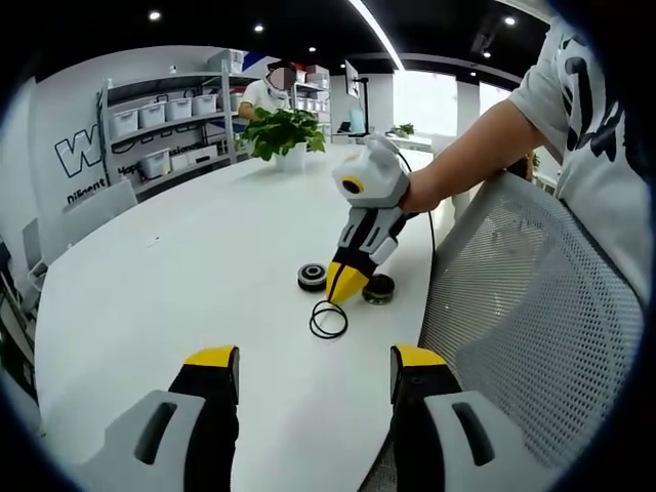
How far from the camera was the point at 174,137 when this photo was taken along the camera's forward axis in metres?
2.007

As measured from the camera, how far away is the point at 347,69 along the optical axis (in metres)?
1.520

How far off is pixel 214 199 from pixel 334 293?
60.5 cm

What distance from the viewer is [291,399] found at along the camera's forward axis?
165 mm

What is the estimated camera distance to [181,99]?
145.8cm

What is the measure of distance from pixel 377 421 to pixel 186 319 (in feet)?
0.857

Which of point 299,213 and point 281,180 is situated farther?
point 281,180

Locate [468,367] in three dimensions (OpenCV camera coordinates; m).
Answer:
(0.161, 0.130, 0.175)

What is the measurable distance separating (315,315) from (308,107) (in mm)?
4131

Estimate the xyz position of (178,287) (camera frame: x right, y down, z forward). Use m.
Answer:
(-0.237, 0.061, 0.295)

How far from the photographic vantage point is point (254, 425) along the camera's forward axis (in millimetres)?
139

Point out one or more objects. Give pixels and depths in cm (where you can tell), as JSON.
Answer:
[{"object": "rings", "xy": [328, 319]}, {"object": "wheels", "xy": [313, 276], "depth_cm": 28.4}]

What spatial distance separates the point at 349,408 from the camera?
15.6 centimetres

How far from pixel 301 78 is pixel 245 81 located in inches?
52.72

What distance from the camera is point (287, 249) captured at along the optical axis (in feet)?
1.232

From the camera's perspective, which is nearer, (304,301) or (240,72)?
(304,301)

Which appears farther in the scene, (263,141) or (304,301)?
(263,141)

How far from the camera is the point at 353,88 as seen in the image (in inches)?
66.84
